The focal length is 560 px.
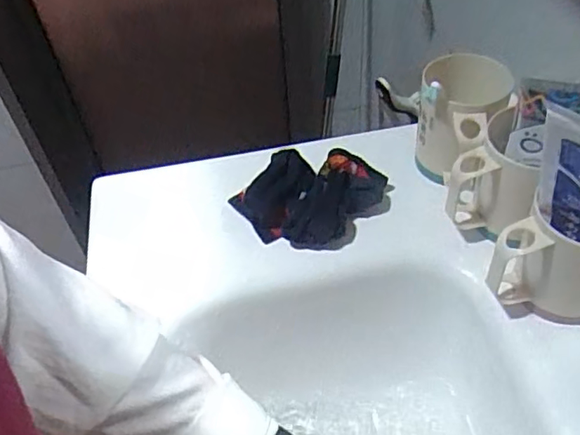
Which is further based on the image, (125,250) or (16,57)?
(16,57)

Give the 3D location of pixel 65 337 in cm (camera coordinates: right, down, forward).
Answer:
(-11.4, 6.1, 28.5)

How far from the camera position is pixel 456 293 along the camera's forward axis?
0.501 metres

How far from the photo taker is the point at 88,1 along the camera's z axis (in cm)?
130.8

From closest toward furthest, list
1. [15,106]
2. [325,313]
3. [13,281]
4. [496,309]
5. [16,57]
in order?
[13,281] → [496,309] → [325,313] → [15,106] → [16,57]

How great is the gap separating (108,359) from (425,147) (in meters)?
0.364

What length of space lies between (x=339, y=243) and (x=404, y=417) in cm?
17.9

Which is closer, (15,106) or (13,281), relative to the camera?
(13,281)

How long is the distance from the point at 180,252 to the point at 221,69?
0.937 meters

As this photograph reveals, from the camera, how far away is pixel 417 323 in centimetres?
52.6

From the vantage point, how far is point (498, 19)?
2.798 ft

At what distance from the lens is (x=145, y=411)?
311mm

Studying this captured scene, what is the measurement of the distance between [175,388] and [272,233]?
0.224 metres

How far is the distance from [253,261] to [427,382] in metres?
0.203

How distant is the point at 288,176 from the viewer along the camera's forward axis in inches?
21.42

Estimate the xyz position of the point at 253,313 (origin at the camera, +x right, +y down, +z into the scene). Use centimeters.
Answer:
(-3.3, 8.9, 52.1)

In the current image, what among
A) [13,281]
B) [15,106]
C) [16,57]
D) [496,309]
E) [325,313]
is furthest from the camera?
[16,57]

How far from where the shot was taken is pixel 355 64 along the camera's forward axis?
114.0 centimetres

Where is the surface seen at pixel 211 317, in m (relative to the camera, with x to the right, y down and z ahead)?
(-0.071, 0.090, 0.506)

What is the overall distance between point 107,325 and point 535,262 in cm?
31.9

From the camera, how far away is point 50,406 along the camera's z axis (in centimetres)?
28.7

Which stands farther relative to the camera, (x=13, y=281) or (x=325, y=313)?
(x=325, y=313)

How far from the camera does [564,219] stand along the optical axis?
0.391 meters
